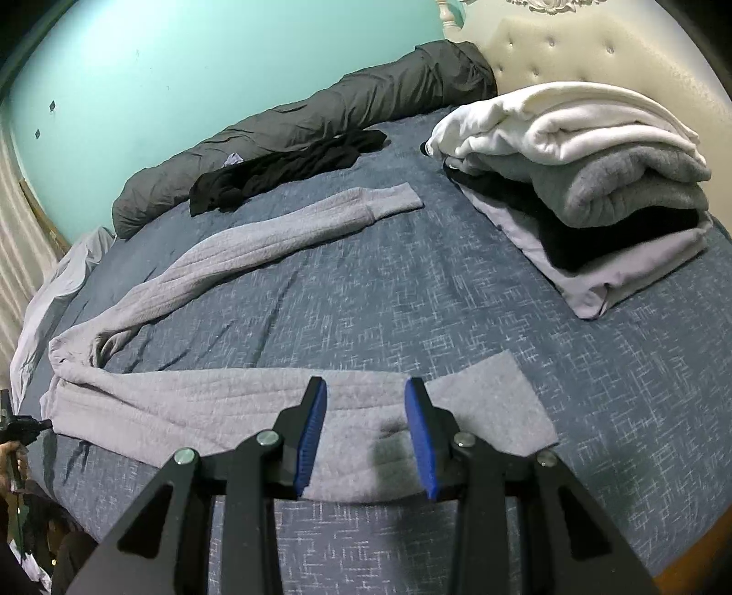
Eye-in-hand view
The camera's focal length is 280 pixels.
How far is pixel (374, 157) from me, looking through this camera?
Answer:
23.7 inches
How far from the camera would you say pixel (536, 299) is?
Answer:
8.4 inches
Straight-line distance, pixel (536, 299) to pixel (239, 214)?
Answer:
25.1 inches
Taking depth into account, what's the distance between pixel (550, 368) and pixel (374, 157)?
Answer:
24.0 inches
What is the depth value of pixel (239, 214)?
Answer:
23.6 inches
